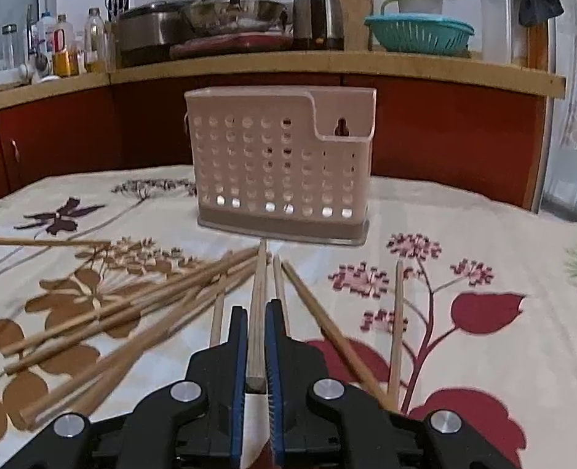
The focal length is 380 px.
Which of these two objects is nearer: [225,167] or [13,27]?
[225,167]

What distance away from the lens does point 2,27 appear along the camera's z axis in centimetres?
111.3

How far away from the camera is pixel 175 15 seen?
1.04 metres

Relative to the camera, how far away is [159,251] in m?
0.36

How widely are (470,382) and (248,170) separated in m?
0.27

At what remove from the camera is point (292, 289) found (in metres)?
0.30

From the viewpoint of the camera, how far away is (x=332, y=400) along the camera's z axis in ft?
0.24

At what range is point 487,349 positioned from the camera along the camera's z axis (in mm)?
227

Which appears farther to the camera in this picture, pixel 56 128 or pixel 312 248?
pixel 56 128

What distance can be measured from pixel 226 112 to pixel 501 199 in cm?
51.6

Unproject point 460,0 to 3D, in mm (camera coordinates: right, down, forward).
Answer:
(545, -702, 903)

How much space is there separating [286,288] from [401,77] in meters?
0.48

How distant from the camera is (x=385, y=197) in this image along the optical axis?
1.581 ft

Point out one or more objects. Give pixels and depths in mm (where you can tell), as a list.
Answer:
- basket [281, 165]: 347 mm
- single chopstick [258, 301]
- kettle [317, 15]: 884 mm
- tabletop [527, 362]: 210 mm

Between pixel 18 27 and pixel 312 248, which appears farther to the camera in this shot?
pixel 18 27

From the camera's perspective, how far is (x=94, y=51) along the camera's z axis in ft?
3.57

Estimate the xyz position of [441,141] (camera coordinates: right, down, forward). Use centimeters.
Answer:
(27.3, -16.2, 61.6)

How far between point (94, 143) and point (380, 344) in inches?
40.49
